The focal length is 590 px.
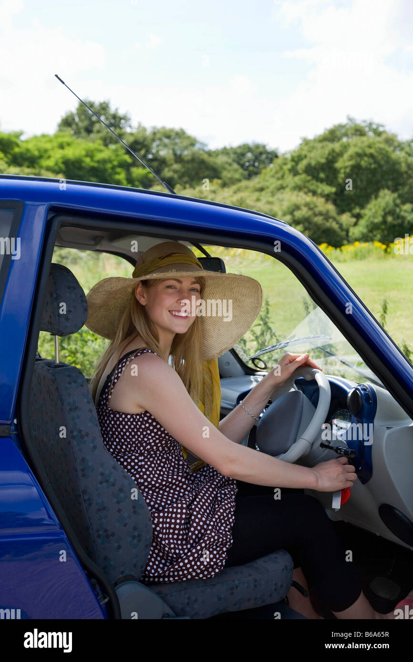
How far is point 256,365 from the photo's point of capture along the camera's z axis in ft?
11.9

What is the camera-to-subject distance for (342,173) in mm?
24938

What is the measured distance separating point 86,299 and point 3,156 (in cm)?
2880

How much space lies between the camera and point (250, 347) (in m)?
5.01

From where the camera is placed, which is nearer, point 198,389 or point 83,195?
point 83,195

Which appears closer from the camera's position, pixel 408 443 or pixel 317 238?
pixel 408 443

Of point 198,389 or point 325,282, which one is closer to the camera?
point 325,282

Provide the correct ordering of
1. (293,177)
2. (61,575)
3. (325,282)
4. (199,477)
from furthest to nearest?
(293,177) > (199,477) > (325,282) > (61,575)

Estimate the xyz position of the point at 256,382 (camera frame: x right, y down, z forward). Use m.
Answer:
(0.28, 0.28, 3.26)

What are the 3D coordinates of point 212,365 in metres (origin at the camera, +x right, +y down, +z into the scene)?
(0.03, 0.14, 2.49)

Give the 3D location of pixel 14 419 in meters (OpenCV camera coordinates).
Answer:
(-0.45, 0.21, 1.40)

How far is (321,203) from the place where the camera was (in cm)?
2103

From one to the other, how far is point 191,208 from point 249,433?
121 centimetres

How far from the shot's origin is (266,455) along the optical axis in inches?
74.6

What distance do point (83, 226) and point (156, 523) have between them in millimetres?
899

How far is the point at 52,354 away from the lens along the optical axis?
6074 millimetres

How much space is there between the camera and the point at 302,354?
2344 mm

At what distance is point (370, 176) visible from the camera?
24.4m

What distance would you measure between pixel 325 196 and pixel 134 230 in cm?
2377

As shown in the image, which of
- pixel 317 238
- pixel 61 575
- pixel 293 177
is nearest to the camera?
pixel 61 575

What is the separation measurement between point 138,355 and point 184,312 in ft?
0.87

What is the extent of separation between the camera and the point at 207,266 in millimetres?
2516

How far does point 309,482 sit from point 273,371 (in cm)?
56
